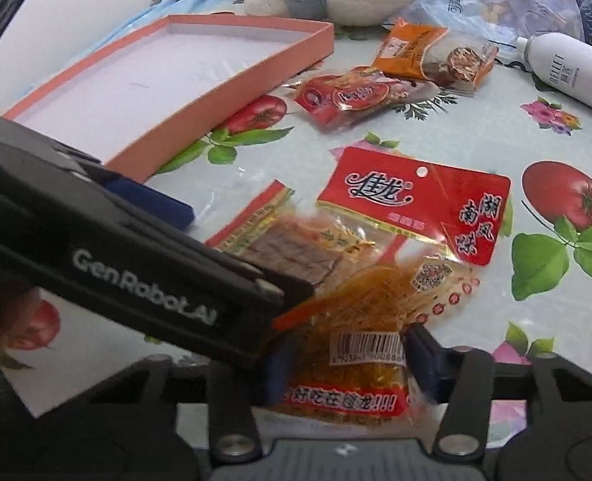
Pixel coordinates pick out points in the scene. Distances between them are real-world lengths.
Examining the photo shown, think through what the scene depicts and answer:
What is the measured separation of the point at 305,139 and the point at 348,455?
0.246 m

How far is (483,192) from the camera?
0.161m

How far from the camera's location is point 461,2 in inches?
13.39

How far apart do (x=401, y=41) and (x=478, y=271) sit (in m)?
0.275

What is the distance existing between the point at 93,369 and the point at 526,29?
47.9 centimetres

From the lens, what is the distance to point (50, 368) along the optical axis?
17.6 cm

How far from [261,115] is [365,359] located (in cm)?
24.2

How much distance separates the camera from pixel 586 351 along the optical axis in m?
0.138

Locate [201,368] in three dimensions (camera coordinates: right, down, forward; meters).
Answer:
(-0.024, 0.032, 0.090)

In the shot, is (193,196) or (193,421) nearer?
(193,421)

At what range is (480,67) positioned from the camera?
0.291 meters

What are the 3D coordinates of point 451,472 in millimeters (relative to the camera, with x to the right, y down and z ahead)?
(22, 36, 47)

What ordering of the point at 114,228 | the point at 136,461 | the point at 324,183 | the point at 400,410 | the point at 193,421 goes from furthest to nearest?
the point at 324,183 > the point at 193,421 > the point at 400,410 > the point at 114,228 > the point at 136,461

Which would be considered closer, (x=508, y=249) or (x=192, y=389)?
(x=192, y=389)

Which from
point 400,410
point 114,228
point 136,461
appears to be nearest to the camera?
point 136,461

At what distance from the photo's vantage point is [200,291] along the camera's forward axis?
0.269ft

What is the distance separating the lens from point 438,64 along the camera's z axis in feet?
0.984

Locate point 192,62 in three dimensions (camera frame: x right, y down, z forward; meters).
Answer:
(-0.128, -0.209, 0.408)

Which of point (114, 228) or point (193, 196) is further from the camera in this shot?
point (193, 196)

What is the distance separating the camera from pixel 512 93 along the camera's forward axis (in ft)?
0.960

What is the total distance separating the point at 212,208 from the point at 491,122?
223mm

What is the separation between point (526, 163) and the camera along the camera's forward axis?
230mm

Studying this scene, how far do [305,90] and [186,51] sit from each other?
252mm
